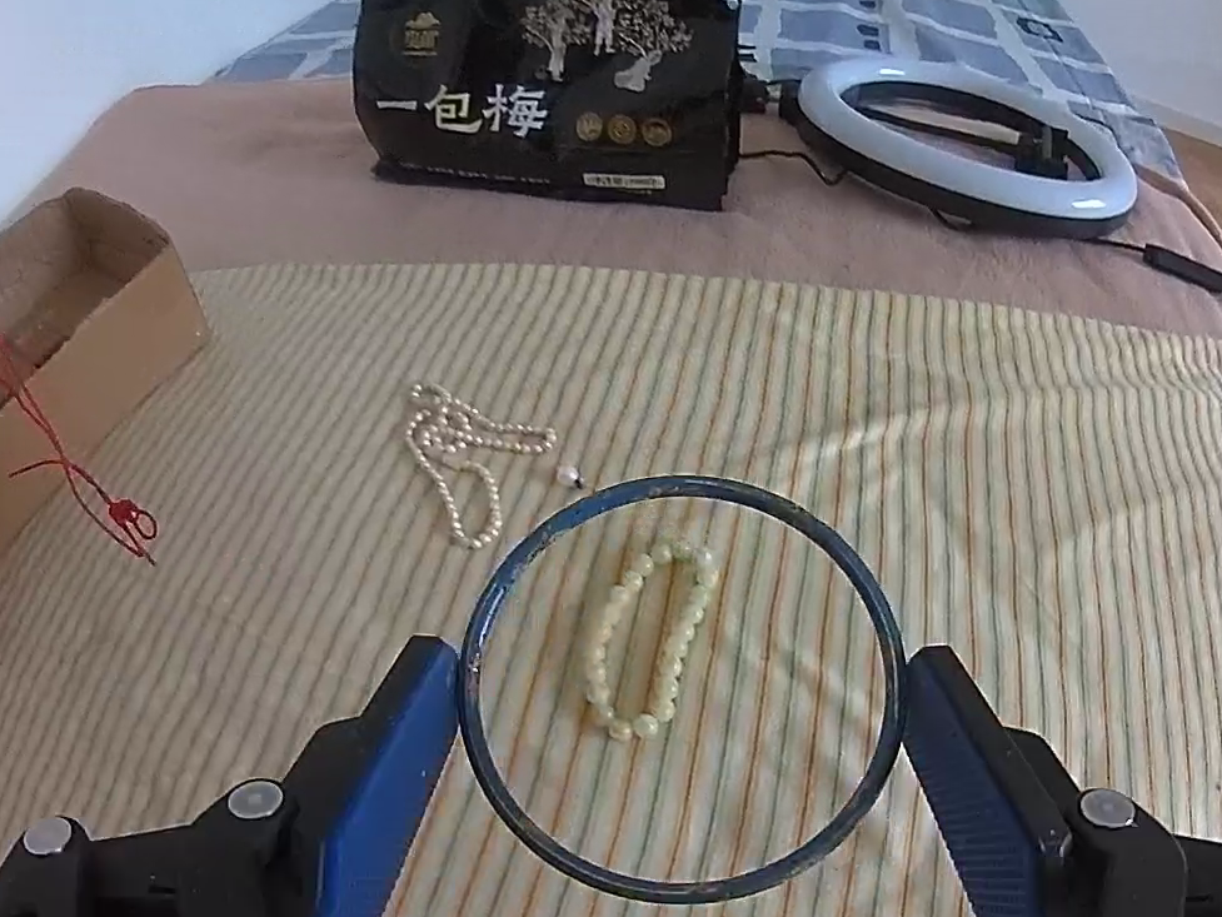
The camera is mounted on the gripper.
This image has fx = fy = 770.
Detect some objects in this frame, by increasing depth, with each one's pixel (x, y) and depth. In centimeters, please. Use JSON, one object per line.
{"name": "pearl necklace", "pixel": [621, 598], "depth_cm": 26.3}
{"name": "pearl necklace", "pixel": [442, 430], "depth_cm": 31.4}
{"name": "white ring light", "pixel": [1100, 205], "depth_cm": 41.6}

